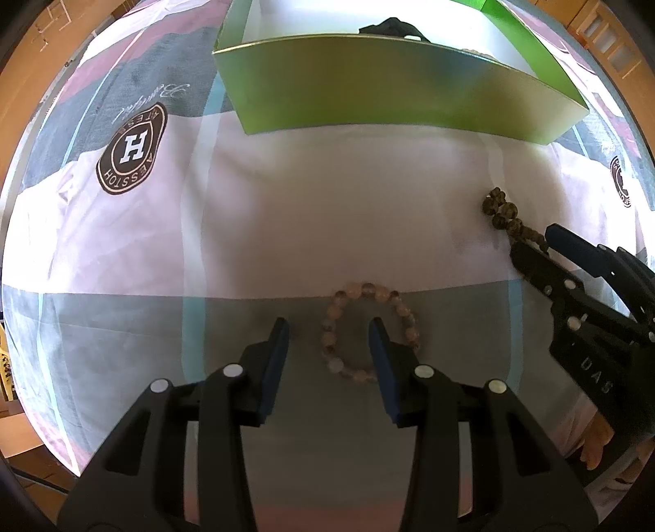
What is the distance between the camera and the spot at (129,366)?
approx. 11.9 centimeters
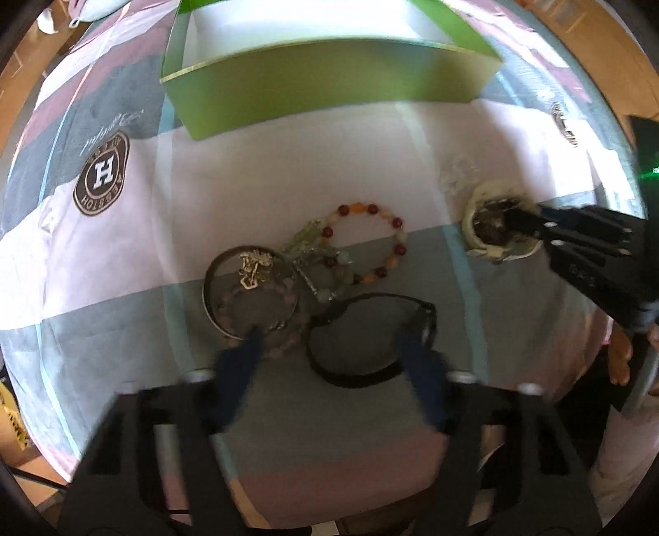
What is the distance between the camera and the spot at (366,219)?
approx. 17.0 centimeters
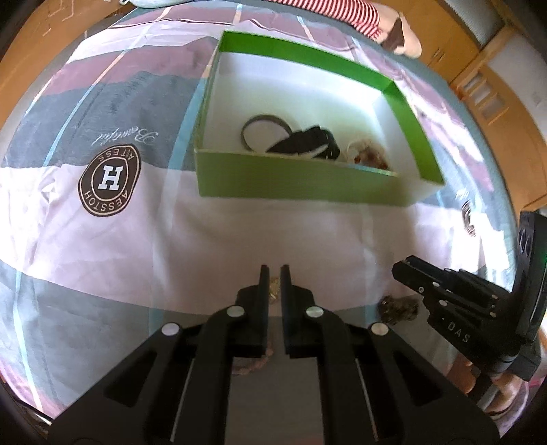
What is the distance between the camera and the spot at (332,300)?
approx. 18.8 centimeters
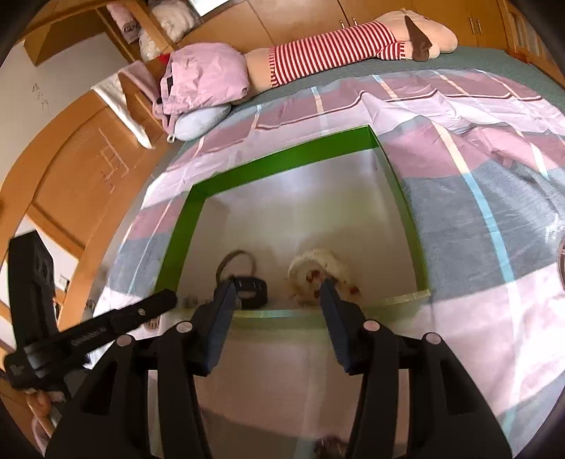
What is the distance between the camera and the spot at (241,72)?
approx. 63.6 centimeters
